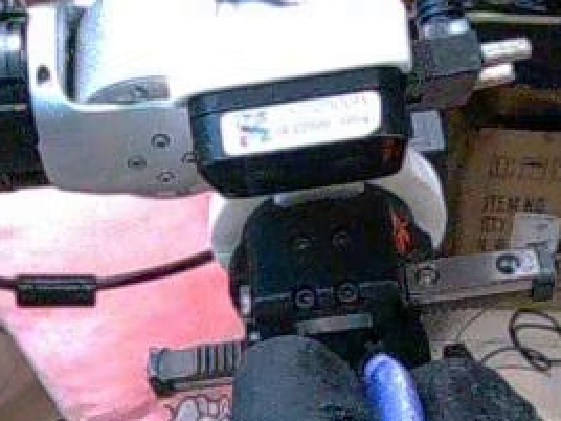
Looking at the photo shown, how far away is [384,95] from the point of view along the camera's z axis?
0.19 m

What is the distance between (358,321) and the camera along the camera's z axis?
0.682 feet

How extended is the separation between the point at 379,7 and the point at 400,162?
0.04m

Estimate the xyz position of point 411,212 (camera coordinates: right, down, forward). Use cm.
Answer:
(3.9, 0.1, 24.4)

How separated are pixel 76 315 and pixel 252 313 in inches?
22.09

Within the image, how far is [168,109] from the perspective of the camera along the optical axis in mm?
250

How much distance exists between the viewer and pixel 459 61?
227 millimetres

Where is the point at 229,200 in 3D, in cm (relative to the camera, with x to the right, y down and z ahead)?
(-1.3, -0.2, 22.8)

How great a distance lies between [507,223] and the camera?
5.208 feet

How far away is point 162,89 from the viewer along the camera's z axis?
245 mm

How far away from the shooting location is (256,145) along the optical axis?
199mm

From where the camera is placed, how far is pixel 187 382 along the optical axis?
0.868 feet

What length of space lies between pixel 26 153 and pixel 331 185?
0.363ft

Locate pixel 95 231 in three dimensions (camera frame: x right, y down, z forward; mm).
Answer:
(-164, 20, 754)

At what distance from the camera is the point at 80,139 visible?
0.857ft
